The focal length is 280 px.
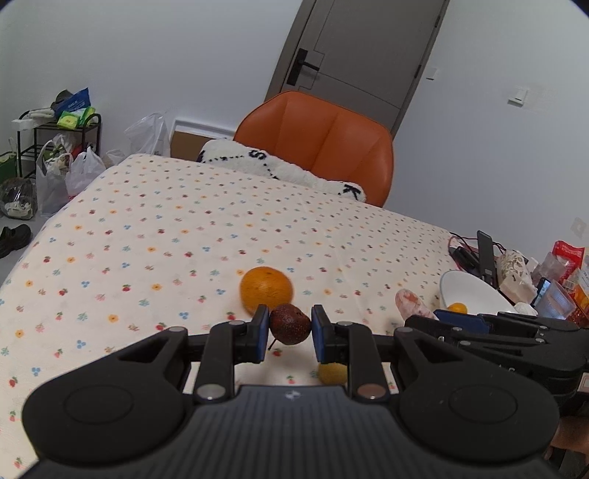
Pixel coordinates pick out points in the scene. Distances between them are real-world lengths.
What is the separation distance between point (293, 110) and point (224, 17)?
1013 mm

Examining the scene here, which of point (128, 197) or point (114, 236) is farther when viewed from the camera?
point (128, 197)

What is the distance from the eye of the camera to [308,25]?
119.3 cm

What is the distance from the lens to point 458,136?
1138 mm

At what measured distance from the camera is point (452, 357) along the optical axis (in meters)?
0.073

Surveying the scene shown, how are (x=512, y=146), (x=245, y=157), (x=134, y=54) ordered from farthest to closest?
(x=134, y=54), (x=512, y=146), (x=245, y=157)

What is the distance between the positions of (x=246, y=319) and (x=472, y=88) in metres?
1.537

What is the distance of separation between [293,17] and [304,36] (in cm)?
14.3

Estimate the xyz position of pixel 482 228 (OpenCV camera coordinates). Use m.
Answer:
(0.818, -0.077, 0.977)

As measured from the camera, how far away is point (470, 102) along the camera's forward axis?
1.045 meters

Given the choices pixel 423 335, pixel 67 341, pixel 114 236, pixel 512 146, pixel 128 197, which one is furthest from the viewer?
pixel 512 146

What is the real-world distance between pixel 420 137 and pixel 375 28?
757mm

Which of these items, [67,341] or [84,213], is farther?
[84,213]

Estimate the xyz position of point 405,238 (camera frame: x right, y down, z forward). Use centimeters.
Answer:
(20.5, -1.5, 47.0)

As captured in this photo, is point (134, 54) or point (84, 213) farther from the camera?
point (134, 54)

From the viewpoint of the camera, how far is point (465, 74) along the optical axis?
1061 mm

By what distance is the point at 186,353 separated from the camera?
9.0 centimetres

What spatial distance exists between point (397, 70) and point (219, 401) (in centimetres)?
191.7

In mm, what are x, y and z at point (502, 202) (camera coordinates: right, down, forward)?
(867, -181, 881)

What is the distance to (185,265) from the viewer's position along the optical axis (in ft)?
0.778

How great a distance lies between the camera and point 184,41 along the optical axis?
1150 mm

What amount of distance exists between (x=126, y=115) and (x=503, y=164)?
2038 mm

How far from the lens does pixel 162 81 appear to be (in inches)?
49.88
